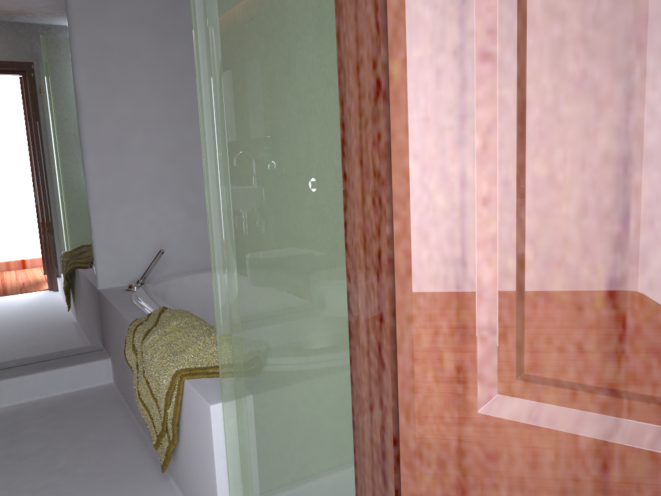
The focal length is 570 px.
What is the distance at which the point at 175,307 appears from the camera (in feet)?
9.79

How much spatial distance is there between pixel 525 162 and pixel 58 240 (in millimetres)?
2815

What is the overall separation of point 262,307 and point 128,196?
203cm

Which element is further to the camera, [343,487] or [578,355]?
[343,487]

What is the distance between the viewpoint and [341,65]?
2.31ft

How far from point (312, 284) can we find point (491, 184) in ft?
1.91

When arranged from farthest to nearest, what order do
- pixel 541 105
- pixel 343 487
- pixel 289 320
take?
pixel 289 320 → pixel 343 487 → pixel 541 105

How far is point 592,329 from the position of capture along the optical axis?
18.8 inches

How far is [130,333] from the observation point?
7.16 feet

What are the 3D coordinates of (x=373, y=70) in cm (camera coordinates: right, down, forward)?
(4, -18, 60)

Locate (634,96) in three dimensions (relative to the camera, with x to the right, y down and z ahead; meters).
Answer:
(0.23, -0.12, 0.44)

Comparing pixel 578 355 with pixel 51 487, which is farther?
pixel 51 487

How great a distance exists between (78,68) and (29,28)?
261 millimetres

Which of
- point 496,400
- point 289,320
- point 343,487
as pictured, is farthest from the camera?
point 289,320

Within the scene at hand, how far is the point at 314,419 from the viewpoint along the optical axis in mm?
1108

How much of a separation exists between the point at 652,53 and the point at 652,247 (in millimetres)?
146

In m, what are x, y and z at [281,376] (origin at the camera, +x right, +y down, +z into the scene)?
(-0.11, 0.27, 1.22)

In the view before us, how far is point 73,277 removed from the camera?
115 inches

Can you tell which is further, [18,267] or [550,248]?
[18,267]

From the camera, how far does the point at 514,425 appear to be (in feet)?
1.72

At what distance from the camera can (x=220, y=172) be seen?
1.39 m

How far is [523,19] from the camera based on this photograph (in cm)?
47

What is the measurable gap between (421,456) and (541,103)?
0.36 meters
